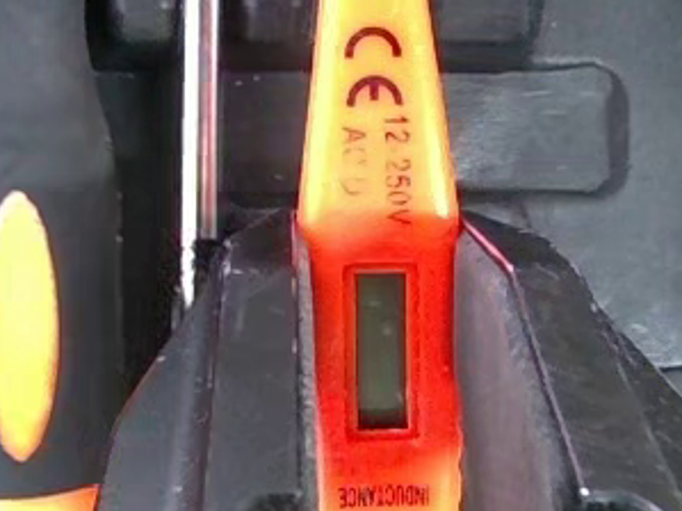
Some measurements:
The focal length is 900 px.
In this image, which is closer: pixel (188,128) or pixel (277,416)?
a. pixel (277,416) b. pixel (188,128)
a
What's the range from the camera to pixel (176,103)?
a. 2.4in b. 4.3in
b
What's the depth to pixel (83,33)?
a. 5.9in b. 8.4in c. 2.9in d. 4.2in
d
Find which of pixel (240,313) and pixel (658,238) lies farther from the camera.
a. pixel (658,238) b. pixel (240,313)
a
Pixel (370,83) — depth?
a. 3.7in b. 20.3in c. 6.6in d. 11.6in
a
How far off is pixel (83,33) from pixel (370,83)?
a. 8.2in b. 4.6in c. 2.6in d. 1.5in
d
